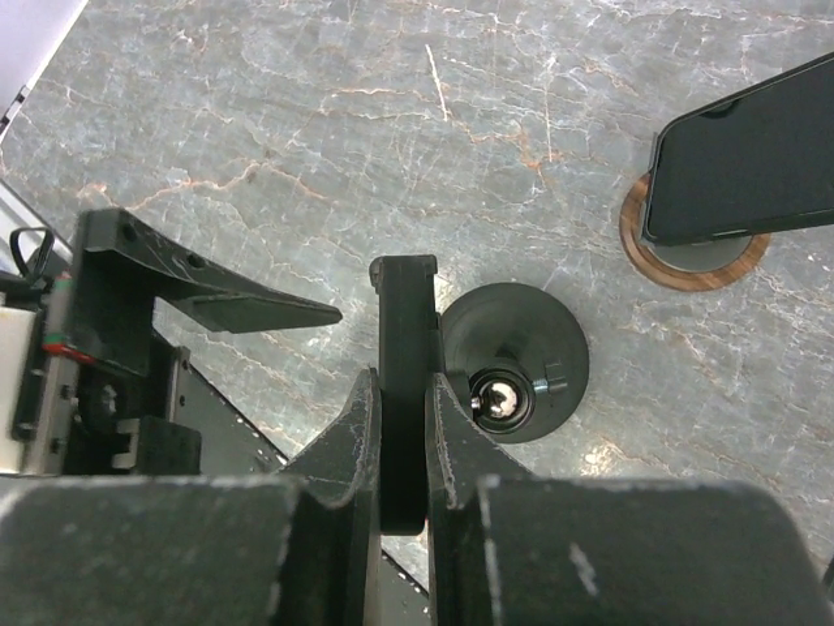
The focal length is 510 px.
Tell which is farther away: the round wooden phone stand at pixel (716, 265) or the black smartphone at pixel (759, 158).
The round wooden phone stand

